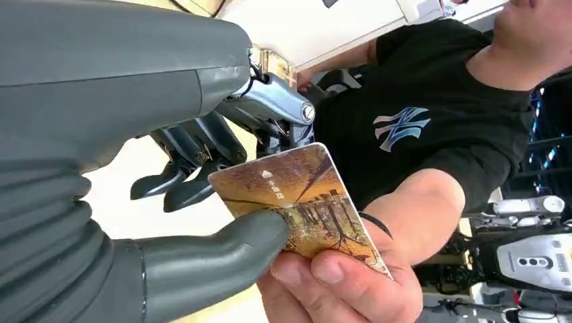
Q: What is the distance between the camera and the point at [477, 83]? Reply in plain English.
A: The range from the camera to the point at [477, 83] is 20.4 inches.
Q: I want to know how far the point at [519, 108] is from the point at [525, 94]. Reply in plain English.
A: Taking depth into account, the point at [519, 108] and the point at [525, 94] are 1.0 inches apart.
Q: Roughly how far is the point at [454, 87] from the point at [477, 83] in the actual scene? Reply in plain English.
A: The Euclidean distance from the point at [454, 87] to the point at [477, 83] measures 1.4 inches.
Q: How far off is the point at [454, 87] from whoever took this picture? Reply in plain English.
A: By my estimate, the point at [454, 87] is 21.1 inches from the camera.
